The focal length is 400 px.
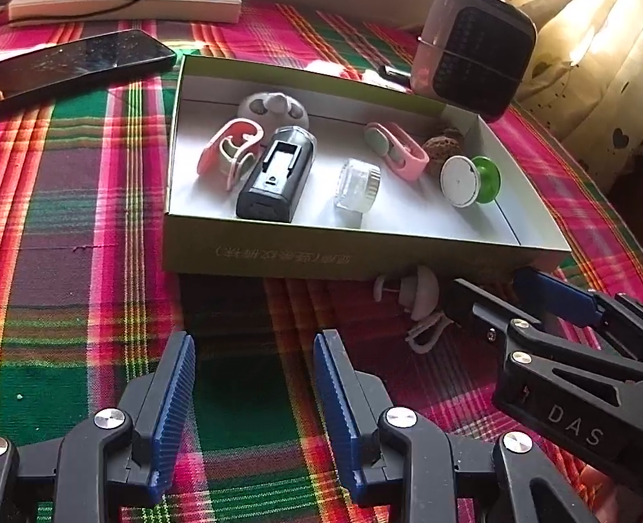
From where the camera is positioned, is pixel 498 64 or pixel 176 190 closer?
pixel 176 190

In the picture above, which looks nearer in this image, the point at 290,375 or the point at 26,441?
the point at 26,441

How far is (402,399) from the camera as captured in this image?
0.163 m

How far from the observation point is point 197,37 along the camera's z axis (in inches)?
12.58

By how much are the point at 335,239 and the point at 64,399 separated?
121 mm

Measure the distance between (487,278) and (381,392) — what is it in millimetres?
148

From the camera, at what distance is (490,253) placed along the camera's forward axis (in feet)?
0.640

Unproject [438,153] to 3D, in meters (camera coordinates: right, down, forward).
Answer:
(0.082, -0.072, 0.261)

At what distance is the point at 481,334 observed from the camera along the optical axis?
152 mm

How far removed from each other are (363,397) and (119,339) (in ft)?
0.319

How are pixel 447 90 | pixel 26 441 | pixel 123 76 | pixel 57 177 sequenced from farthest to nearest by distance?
pixel 447 90
pixel 123 76
pixel 57 177
pixel 26 441

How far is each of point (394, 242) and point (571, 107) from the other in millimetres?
763

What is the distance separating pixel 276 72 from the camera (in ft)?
0.783

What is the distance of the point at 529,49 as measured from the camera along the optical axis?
0.314m

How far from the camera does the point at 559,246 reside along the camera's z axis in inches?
9.00

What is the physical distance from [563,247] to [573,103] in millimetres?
650

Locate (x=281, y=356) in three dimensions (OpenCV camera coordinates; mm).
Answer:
(-15, 38, 156)

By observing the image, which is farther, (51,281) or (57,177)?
(57,177)

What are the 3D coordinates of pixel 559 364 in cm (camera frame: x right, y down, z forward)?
(7.9, 3.4, 11.1)

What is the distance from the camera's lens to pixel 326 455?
0.137m

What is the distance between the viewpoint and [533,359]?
0.115 metres

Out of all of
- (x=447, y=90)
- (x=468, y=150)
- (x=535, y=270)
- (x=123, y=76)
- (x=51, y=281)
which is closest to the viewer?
(x=51, y=281)

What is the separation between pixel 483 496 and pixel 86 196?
199mm
